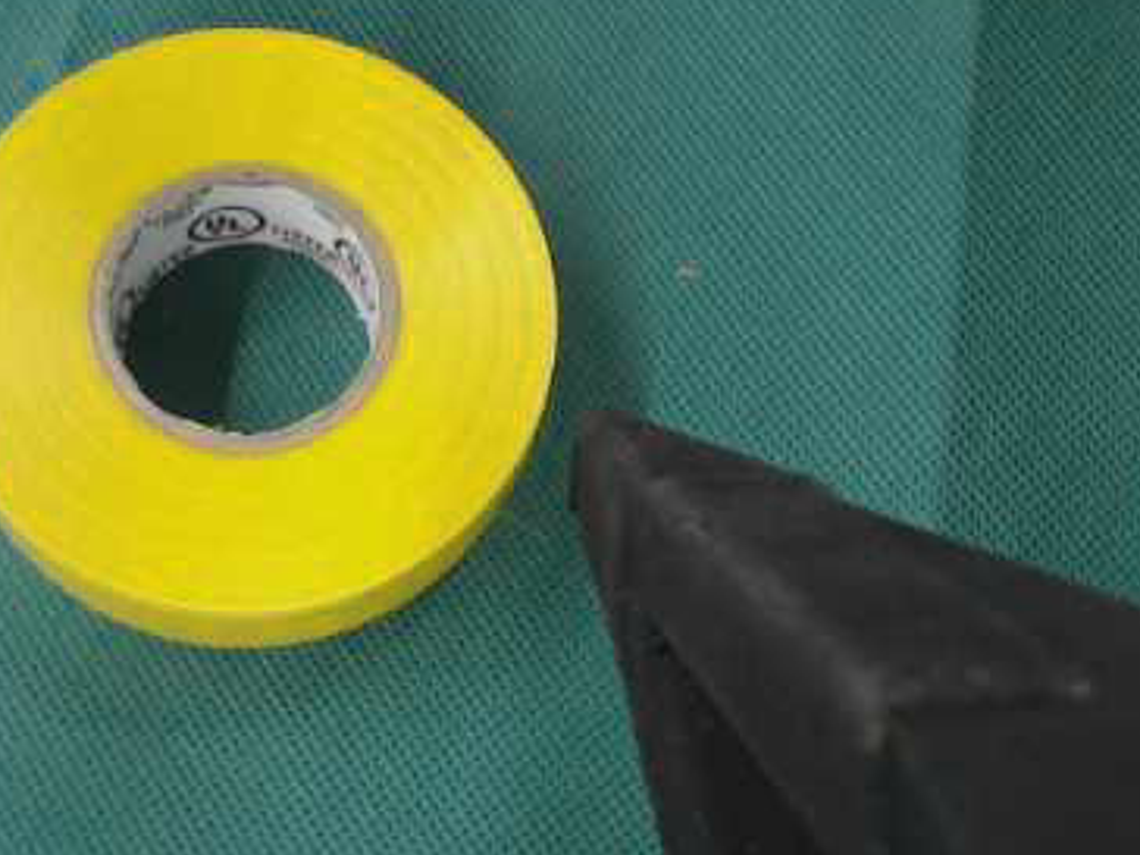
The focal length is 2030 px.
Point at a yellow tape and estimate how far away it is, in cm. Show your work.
Position in the image: (211, 139)
Opposite edges: (242, 32), (242, 643)
Size in pixels = 643 − 32 = 611 px
True size ≈ 7.6 cm
Distance = focal length × true size / size in pixels = 2030 × 7.6 / 611 = 25.3 cm
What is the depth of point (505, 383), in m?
0.239
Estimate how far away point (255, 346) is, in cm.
26.0
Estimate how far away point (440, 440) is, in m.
0.236
